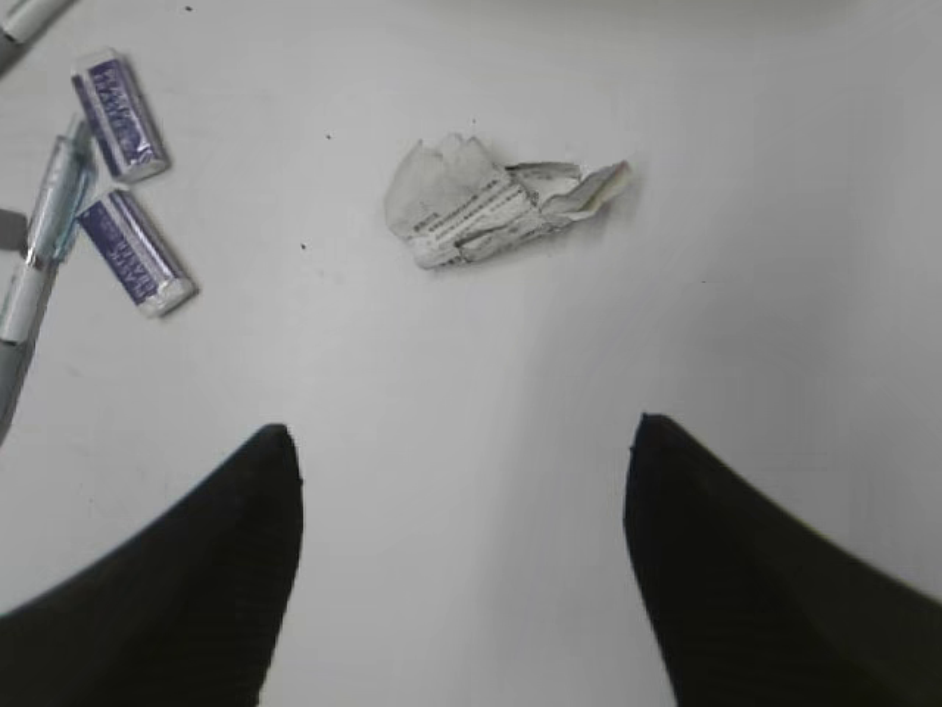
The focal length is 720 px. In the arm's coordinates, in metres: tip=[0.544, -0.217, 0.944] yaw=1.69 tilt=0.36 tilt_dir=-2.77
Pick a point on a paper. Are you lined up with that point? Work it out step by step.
Paper: at (459, 206)
Spot straight below the gripper: (499, 359)
Offset right in the picture ≈ -0.014 m
Offset up in the picture ≈ 0.059 m
Picture right, in the arm's axes = (cos(yaw), sin(yaw)) = (cos(1.69), sin(1.69)) = (-0.119, 0.993)
Picture up, in the arm's axes = (-sin(yaw), cos(yaw)) = (-0.993, -0.119)
Move = offset right × picture right + offset up × picture up = -0.014 × (-0.119, 0.993) + 0.059 × (-0.993, -0.119) = (-0.057, -0.021) m
Goal = tip + move = (0.544, -0.217) + (-0.057, -0.021) = (0.487, -0.238) m
Length of the move = √((-0.057)² + (-0.021)²) = 0.061 m
Lined up (within 0.02 m)? 0.061 ≥ 0.02, so no
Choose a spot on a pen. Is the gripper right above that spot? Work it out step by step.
Pen: at (50, 236)
Spot straight below the gripper: (499, 359)
Offset right in the picture ≈ -0.178 m
Offset up in the picture ≈ 0.051 m
Picture right, in the arm's axes = (cos(yaw), sin(yaw)) = (cos(1.69), sin(1.69)) = (-0.119, 0.993)
Picture up, in the arm's axes = (-sin(yaw), cos(yaw)) = (-0.993, -0.119)
Move = offset right × picture right + offset up × picture up = -0.178 × (-0.119, 0.993) + 0.051 × (-0.993, -0.119) = (-0.029, -0.183) m
Goal = tip + move = (0.544, -0.217) + (-0.029, -0.183) = (0.515, -0.400) m
Length of the move = √((-0.029)² + (-0.183)²) = 0.185 m
Lined up (within 0.02 m)? 0.185 ≥ 0.02, so no
